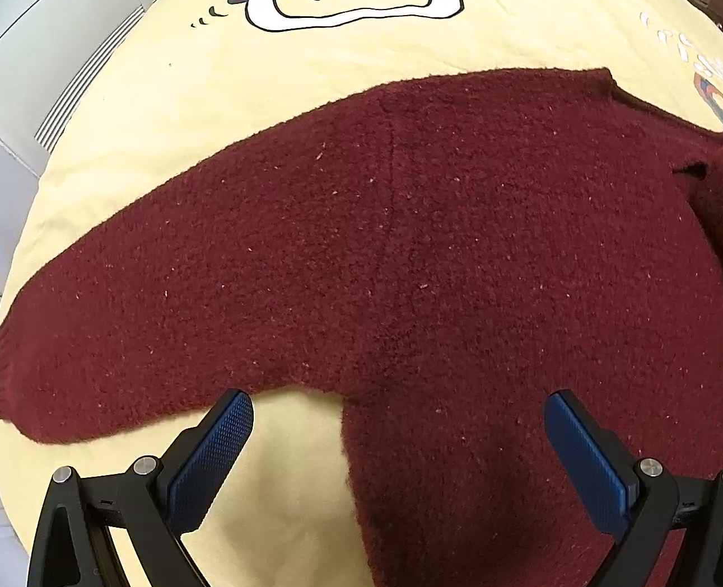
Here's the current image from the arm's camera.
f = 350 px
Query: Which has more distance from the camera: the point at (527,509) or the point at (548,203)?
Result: The point at (548,203)
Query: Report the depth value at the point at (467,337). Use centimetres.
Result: Roughly 17 cm
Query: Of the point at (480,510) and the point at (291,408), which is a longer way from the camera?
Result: The point at (291,408)
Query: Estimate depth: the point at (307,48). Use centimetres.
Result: Roughly 27 cm
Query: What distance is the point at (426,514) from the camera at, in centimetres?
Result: Roughly 14 cm
